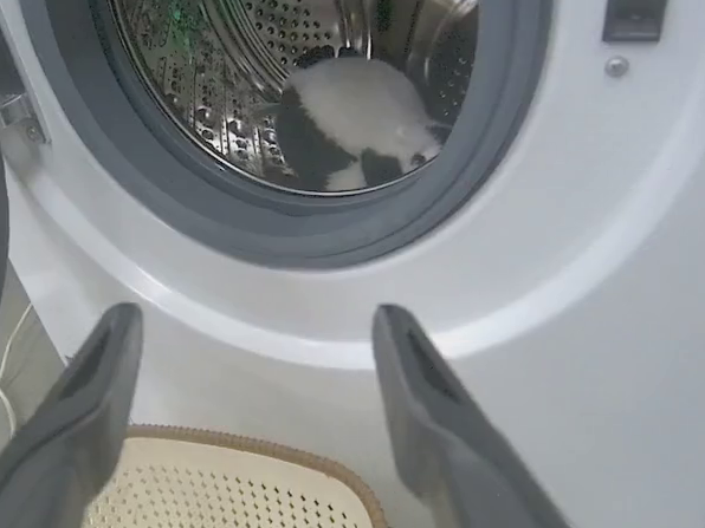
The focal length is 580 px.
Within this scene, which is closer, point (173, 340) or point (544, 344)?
point (544, 344)

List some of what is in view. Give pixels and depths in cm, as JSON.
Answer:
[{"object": "washing machine", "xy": [670, 281], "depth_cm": 31.1}]

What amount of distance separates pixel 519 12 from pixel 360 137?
0.971 ft

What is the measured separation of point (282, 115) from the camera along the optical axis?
59.7 cm

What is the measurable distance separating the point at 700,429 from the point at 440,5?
47.3 cm

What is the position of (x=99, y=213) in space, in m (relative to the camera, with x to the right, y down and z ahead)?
(-0.217, -0.045, 0.473)

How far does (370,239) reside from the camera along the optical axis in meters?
0.39

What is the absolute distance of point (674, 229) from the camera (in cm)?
29.5

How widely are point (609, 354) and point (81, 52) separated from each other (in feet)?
1.32

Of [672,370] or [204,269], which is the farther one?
[204,269]

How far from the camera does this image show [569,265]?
34.2 centimetres

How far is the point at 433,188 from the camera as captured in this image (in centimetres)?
34.8

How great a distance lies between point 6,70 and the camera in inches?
15.85

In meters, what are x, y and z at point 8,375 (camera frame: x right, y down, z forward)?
(-0.524, 0.170, 0.803)

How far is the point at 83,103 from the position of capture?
1.338ft

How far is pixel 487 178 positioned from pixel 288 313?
7.42 inches

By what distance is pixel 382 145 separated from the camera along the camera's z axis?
1.857 feet
